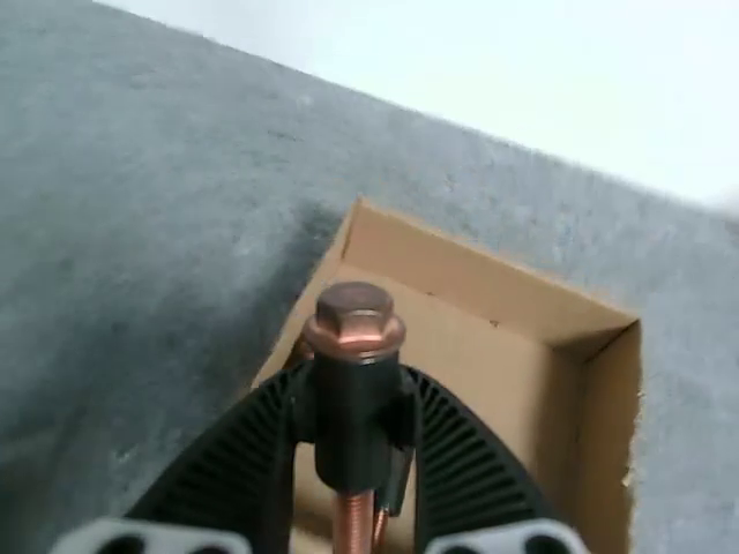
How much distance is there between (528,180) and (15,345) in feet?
1.034

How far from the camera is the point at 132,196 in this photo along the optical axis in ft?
0.968

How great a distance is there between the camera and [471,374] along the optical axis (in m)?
0.271

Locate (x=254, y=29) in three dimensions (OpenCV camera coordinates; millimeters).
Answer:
(-88, -170, 358)

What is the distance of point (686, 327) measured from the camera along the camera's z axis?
1.041 ft

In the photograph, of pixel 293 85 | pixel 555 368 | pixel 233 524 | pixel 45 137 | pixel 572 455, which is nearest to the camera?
pixel 233 524

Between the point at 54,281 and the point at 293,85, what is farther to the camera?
the point at 293,85

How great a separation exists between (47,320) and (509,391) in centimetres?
22.8

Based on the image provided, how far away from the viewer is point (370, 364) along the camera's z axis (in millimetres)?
108

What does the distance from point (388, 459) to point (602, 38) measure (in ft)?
0.986

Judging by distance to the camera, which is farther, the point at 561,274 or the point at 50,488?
the point at 561,274

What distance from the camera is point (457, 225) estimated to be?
13.00 inches

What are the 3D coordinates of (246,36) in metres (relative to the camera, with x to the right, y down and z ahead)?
(-0.095, -0.168, 0.364)

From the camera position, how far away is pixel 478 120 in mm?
377

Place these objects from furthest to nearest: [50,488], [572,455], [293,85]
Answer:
[293,85] → [572,455] → [50,488]

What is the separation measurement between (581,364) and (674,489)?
73mm

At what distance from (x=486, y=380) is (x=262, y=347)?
11.6 centimetres

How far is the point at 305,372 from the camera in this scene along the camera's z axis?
118 millimetres

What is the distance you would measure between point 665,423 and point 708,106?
8.00 inches

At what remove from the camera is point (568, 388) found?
27.6cm

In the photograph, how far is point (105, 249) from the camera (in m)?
0.273

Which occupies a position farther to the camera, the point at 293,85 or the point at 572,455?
the point at 293,85

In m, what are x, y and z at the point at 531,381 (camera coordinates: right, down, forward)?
(0.078, 0.055, 0.275)
